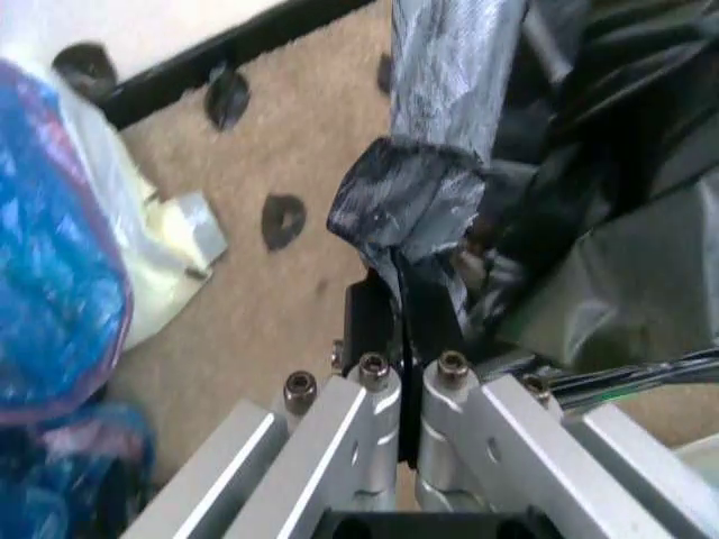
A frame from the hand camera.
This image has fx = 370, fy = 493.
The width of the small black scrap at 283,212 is 5.8 cm.
